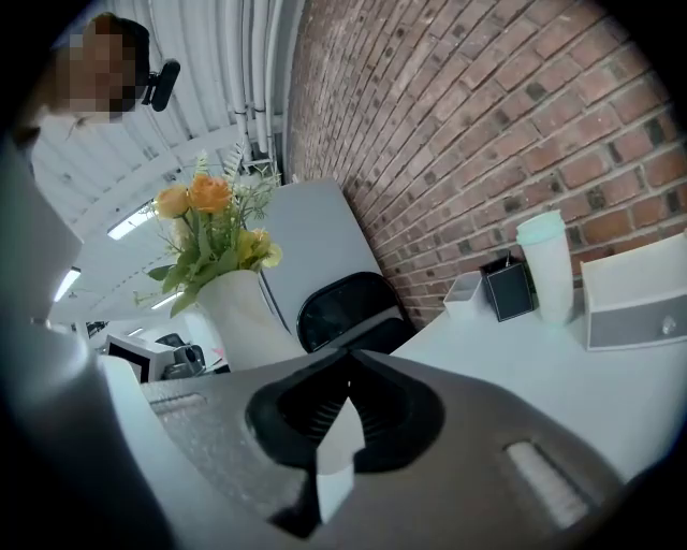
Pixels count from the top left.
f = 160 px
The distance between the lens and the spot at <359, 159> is 68.4 centimetres.
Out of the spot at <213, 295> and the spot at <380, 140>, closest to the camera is the spot at <213, 295>.
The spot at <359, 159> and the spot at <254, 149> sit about 152.1 centimetres from each other.
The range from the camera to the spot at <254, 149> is 141.3 centimetres.
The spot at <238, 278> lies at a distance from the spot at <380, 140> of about 68.5 centimetres.
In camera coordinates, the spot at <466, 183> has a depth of 34.9 centimetres.
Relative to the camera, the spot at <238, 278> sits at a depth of 15.2 centimetres.
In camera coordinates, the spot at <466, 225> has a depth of 40.2 centimetres.
